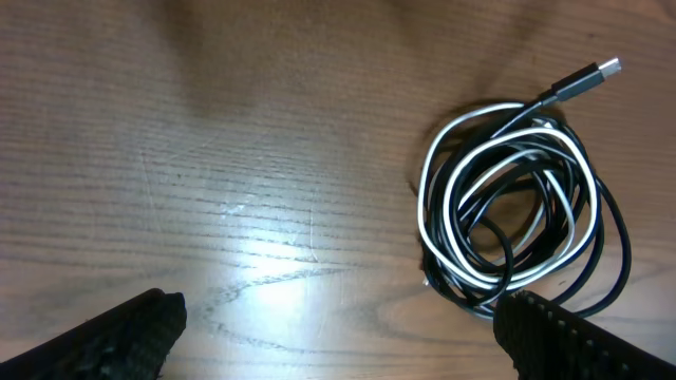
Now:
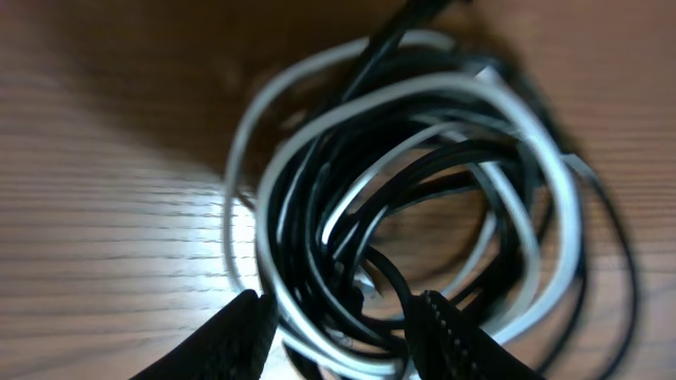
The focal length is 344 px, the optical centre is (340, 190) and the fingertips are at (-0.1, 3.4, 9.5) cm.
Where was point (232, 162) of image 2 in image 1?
[427, 163]
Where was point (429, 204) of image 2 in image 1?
[506, 198]
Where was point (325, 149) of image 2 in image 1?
[471, 160]
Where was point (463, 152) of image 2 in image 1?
[536, 164]
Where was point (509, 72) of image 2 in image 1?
[558, 125]
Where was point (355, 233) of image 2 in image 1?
[478, 207]
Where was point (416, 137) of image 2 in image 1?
[512, 157]
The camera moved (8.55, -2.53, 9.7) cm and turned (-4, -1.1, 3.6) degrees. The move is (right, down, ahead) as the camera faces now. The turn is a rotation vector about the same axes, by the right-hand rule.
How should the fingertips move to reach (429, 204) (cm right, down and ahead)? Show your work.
Match in image 1: (506, 198)
Lens distortion: small
With the camera's turn undone = (506, 198) rotated by (4, 1.1, -3.6) degrees = (514, 163)
Disparity in x = 514 - 429 = 85 px
Pixels from centre = 514 - 340 = 174 px
Depth = (focal length * move right - pixels from centre * move ahead) / disparity = (344 * 8.55 - 174 * 9.7) / 85 = (2941.2 - 1687.8) / 85 = 1253.4 / 85 = 14.7 cm
Right of the camera = (x - centre x) * depth / focal length = (429 - 340) * 14.7 / 344 = 3.8 cm
Down from the camera = (y - centre y) * depth / focal length = (204 - 190) * 14.7 / 344 = 0.6 cm
From the fingertips = (right, down, depth) - fingertips = (3.8, 0.6, 14.7) - (-0.1, 3.4, 9.5) = (3.9, -2.8, 5.2) cm
Between the fingers? no
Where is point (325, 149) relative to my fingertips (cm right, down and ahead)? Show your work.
Match in image 1: (471, 160)
Lens distortion: small
With the camera's turn undone = (471, 160) rotated by (4, 1.1, -3.6) degrees = (477, 127)
Disparity in x = 477 - 325 = 152 px
Pixels from centre = 477 - 340 = 137 px
Depth = (focal length * move right - pixels from centre * move ahead) / disparity = (344 * 8.55 - 137 * 9.7) / 152 = (2941.2 - 1328.9) / 152 = 1612.3 / 152 = 10.6 cm
Right of the camera = (x - centre x) * depth / focal length = (325 - 340) * 10.6 / 344 = -0.5 cm
Down from the camera = (y - centre y) * depth / focal length = (149 - 190) * 10.6 / 344 = -1.3 cm
From the fingertips = (right, down, depth) - fingertips = (-0.5, -1.3, 10.6) - (-0.1, 3.4, 9.5) = (-0.4, -4.7, 1.1) cm
Between the fingers? no
